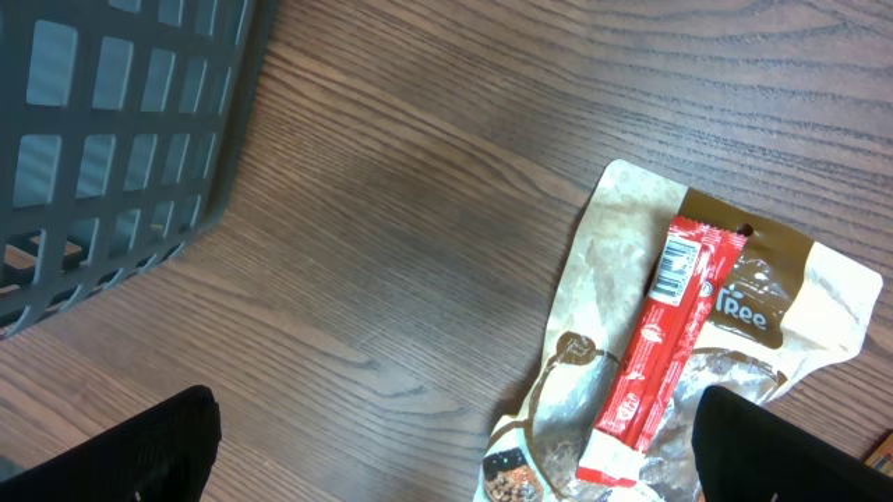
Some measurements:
Query: Quick one: is the snack bag at (786, 322) leftward of the tool tip? Write 1 for yes and 0 for no.
Result: 0
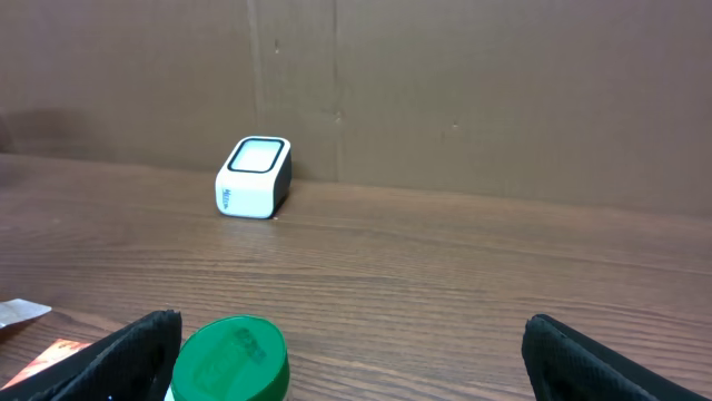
Query: Quick one: is the green lid leftward of the tool tip? Write 1 for yes and 0 for no.
Result: 1
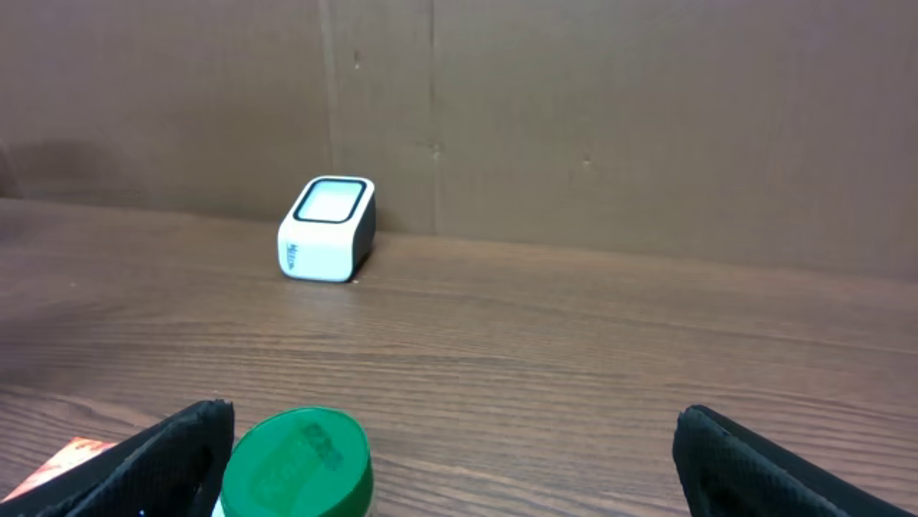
Query: Quick one: is the green lid leftward of the tool tip? Write 1 for yes and 0 for no.
Result: 1
